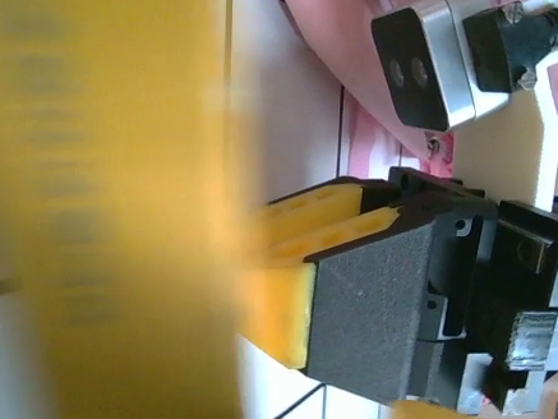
closest to lens, the spot at pixel column 511, row 271 or the spot at pixel column 310, row 13 = The spot at pixel column 511, row 271
the spot at pixel column 502, row 97 depth value = 15.8 centimeters
the spot at pixel column 416, row 313 z-depth = 14.8 centimeters
distance from the spot at pixel column 511, row 271 to the spot at pixel column 416, row 313 = 3.0 centimeters
more distant: the spot at pixel column 496, row 113 or the spot at pixel column 326, row 60 = The spot at pixel column 326, row 60
the spot at pixel column 550, row 221 camera depth = 14.2 centimeters
